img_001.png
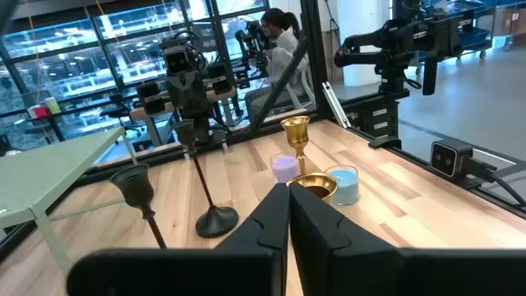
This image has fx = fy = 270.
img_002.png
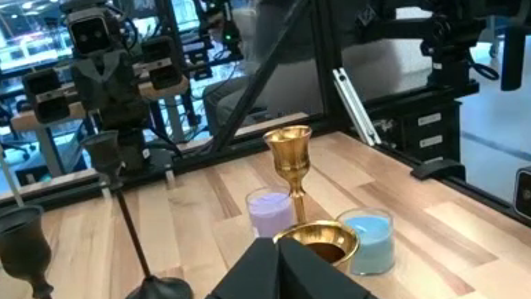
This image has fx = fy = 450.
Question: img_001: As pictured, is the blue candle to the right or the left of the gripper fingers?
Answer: right

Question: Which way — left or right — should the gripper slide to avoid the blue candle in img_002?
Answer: left

